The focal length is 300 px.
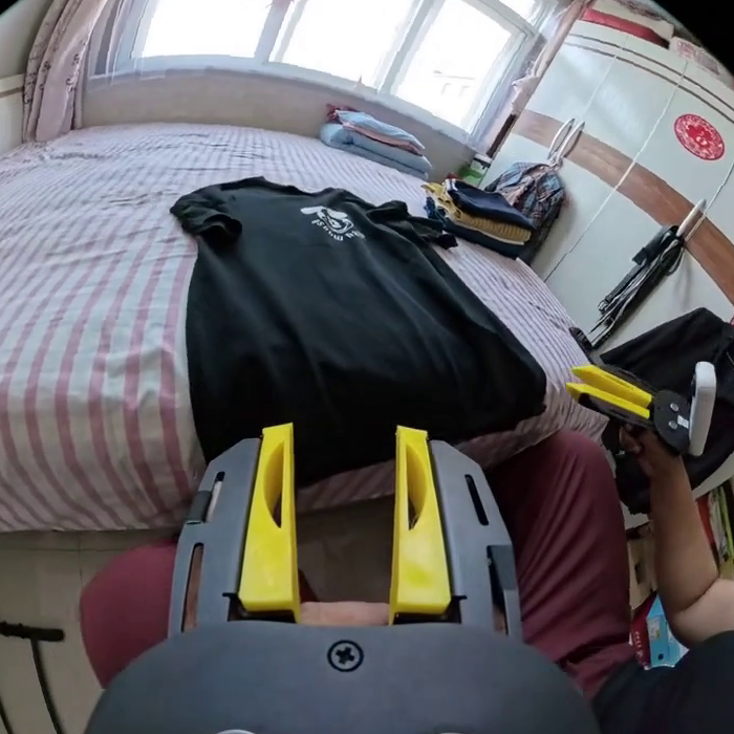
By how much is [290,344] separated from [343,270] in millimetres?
203

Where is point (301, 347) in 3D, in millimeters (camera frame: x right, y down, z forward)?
(-67, -21, 304)

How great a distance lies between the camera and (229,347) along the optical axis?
0.902 feet

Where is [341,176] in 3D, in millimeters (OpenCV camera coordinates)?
(-75, -689, 965)

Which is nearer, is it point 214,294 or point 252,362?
point 252,362

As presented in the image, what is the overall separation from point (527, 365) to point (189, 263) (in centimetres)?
52.6

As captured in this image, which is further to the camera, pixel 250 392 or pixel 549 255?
pixel 549 255

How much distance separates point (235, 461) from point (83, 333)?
0.290 meters

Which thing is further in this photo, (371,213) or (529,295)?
(529,295)

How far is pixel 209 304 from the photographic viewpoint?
30.6cm

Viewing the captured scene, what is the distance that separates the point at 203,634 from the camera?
3.5cm

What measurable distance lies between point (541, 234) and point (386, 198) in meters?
1.208

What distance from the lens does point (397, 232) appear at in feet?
2.285

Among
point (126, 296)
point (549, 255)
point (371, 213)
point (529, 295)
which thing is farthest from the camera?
point (549, 255)

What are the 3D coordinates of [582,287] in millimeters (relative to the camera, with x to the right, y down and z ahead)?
(1210, -497, 1428)

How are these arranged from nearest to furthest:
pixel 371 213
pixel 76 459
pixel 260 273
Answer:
pixel 76 459 → pixel 260 273 → pixel 371 213

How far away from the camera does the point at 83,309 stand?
241 mm

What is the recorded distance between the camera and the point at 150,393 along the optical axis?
0.224 m

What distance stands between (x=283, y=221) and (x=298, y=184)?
335 mm

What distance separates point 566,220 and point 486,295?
4.619 ft

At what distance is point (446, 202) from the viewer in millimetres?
917

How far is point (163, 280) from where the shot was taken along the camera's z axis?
0.321 m

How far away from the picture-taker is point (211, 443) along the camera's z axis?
24.7 centimetres
